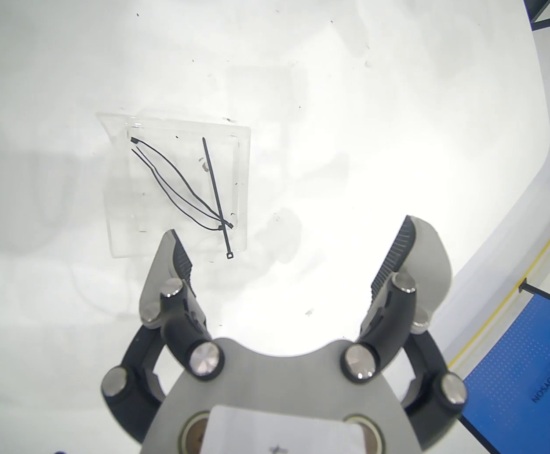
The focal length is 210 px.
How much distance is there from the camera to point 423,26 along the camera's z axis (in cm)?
18.8

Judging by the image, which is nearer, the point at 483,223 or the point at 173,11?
the point at 173,11

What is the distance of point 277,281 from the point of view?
0.751 feet

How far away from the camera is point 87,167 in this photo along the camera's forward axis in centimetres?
14.6

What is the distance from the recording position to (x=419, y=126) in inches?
8.80

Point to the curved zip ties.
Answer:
(180, 176)

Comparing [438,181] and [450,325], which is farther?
[450,325]

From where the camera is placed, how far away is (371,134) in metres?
0.209

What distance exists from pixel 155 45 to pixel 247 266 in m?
0.196

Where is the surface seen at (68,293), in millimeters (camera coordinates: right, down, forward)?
(-178, 58, 169)

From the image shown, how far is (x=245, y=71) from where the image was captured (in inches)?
6.19

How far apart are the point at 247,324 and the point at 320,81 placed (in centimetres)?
25.6

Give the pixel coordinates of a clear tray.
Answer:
(119, 214)

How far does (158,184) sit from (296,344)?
0.242 meters

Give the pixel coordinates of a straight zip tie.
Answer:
(216, 197)

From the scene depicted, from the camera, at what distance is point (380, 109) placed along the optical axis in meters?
0.203

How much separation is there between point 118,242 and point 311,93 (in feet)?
0.690

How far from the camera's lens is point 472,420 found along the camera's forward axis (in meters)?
1.731

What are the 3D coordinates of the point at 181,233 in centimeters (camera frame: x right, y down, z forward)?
(-8.1, 0.6, 18.2)

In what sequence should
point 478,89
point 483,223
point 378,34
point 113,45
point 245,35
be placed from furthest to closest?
1. point 483,223
2. point 478,89
3. point 378,34
4. point 245,35
5. point 113,45
